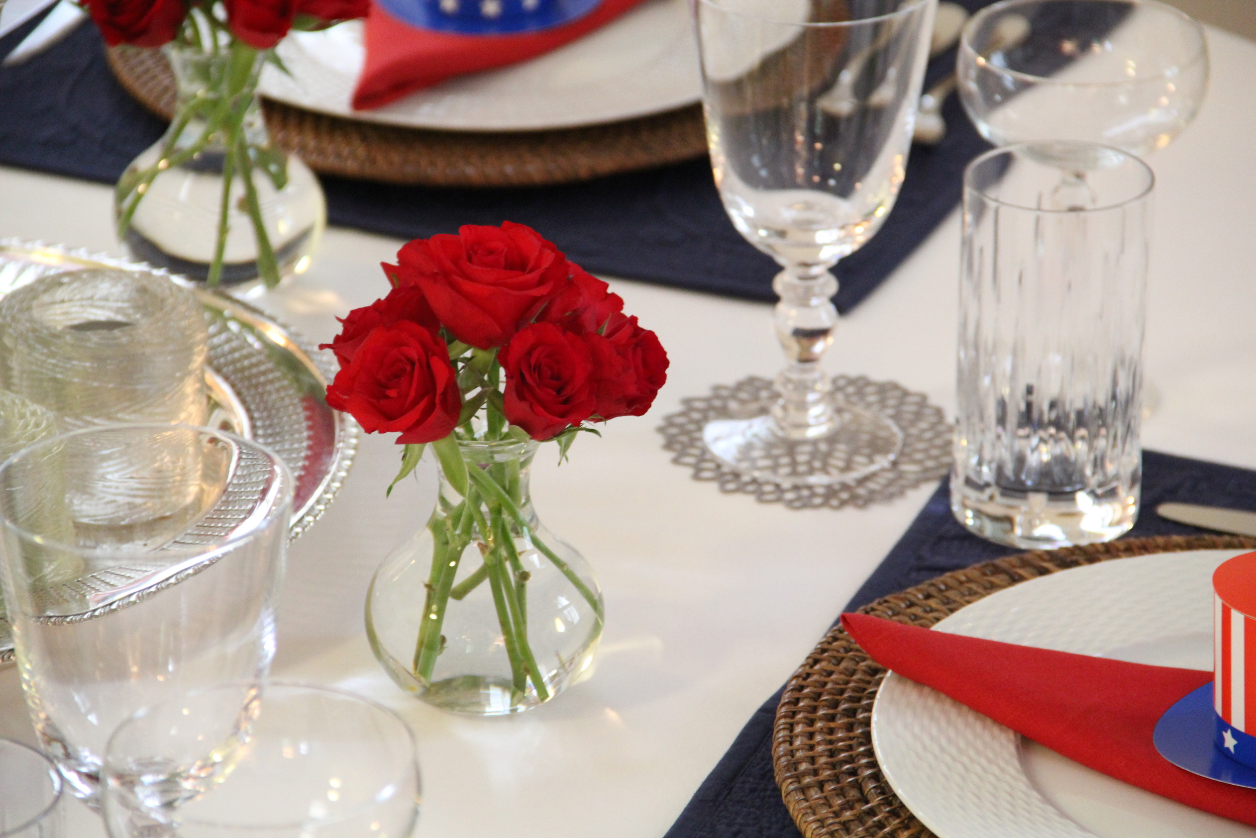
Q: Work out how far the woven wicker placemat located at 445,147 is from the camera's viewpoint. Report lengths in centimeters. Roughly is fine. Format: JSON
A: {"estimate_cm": 105}
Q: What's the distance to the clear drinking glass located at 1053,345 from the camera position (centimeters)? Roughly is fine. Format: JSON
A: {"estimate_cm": 79}
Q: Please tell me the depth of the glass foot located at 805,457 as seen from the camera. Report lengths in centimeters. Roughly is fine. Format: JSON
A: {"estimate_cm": 86}
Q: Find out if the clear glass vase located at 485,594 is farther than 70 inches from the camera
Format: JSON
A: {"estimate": false}
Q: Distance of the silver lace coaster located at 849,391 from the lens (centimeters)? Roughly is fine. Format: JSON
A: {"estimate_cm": 91}
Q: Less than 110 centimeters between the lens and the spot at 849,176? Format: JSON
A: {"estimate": true}
